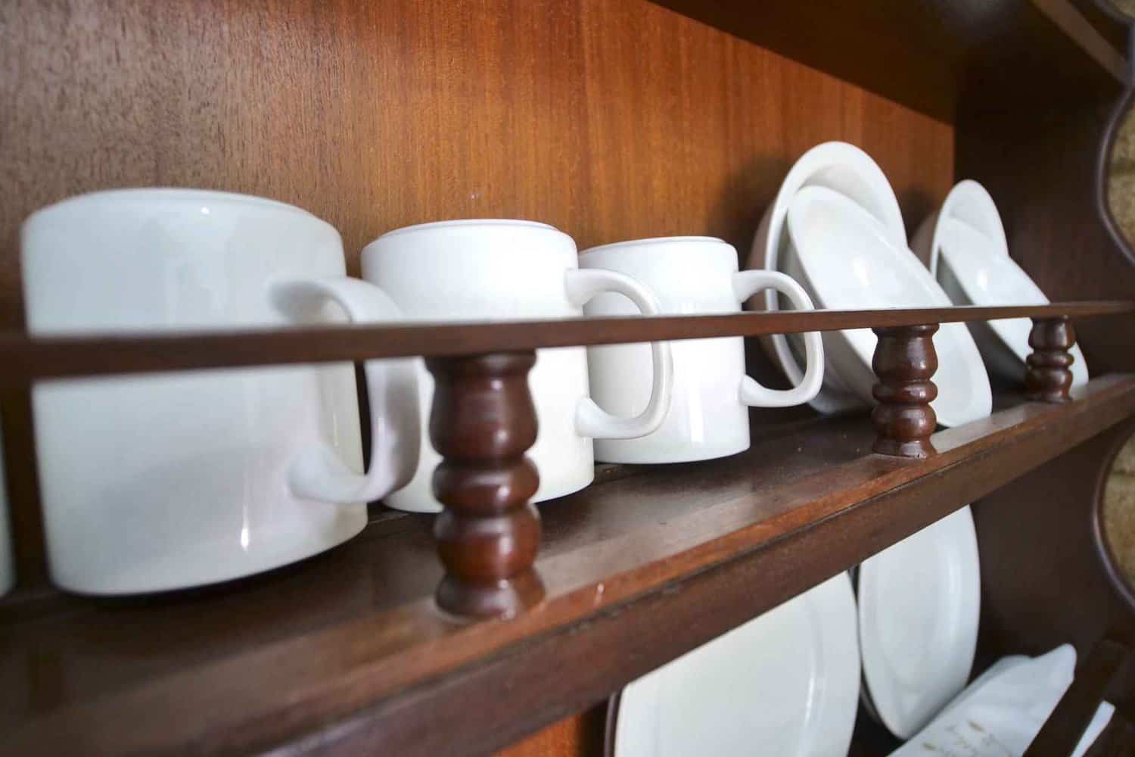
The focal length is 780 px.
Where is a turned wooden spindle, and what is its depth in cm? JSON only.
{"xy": [485, 484], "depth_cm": 18.1}
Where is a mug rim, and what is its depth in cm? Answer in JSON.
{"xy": [167, 195], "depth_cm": 20.2}
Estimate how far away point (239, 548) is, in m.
0.206
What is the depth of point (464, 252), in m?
0.250
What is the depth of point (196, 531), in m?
0.202
